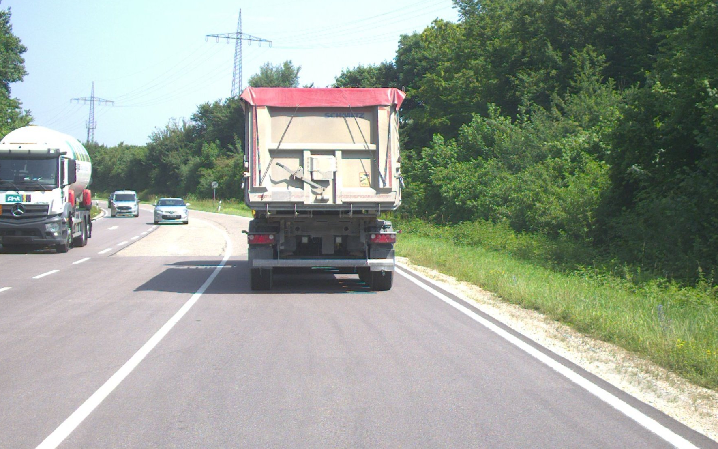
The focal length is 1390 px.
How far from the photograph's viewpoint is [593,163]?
1725 inches

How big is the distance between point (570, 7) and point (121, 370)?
56.7m

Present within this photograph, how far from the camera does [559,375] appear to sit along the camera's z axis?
12.2 metres

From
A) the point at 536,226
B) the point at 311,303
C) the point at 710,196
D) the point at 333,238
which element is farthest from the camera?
the point at 536,226

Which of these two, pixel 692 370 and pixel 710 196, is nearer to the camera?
pixel 692 370

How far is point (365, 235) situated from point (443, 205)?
40.0 meters

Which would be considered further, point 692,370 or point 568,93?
point 568,93

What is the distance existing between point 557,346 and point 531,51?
53088 millimetres

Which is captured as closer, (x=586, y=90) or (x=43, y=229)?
(x=43, y=229)

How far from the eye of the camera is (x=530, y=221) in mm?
43900

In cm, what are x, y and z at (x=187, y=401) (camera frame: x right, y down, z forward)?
(-130, 133, 1056)

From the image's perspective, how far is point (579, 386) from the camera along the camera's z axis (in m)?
11.5

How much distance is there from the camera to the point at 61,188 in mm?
39126

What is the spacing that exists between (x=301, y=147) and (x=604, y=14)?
4149 centimetres

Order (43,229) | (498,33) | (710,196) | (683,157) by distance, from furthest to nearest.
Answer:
(498,33) → (43,229) → (683,157) → (710,196)

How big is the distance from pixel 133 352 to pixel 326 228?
8.91m

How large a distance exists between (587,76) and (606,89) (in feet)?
38.3

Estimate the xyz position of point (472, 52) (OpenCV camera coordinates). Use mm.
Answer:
(5918, -8926, 72413)

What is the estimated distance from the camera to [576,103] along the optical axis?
55.3 metres

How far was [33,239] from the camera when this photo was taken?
40293 millimetres

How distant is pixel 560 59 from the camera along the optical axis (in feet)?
206

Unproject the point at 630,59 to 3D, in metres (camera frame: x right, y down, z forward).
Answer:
(12.35, -7.48, 63.22)

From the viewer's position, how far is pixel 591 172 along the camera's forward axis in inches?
1634
